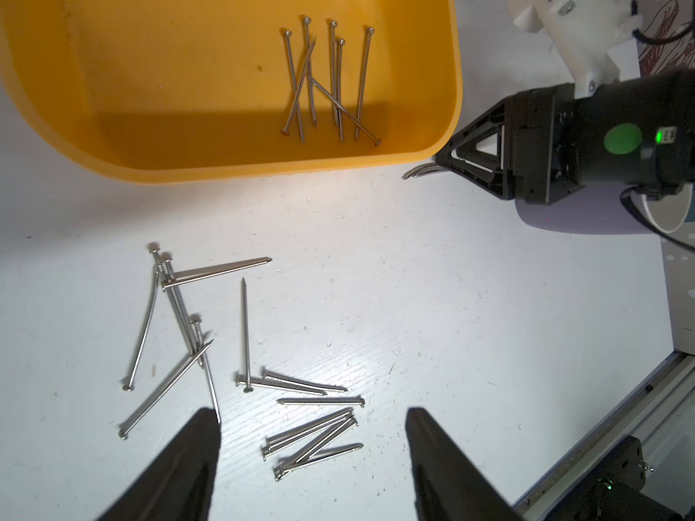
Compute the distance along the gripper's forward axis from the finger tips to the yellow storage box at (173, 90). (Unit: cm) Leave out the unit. 15.3
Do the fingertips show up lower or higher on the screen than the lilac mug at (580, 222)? lower
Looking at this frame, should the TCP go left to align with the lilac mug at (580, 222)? no
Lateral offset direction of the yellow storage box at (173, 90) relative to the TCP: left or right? left
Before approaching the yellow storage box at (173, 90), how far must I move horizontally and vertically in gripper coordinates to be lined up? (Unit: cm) left: 9.3, up: 9.2
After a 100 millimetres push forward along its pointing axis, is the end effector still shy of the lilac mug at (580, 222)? yes
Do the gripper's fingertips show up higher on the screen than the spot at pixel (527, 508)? yes
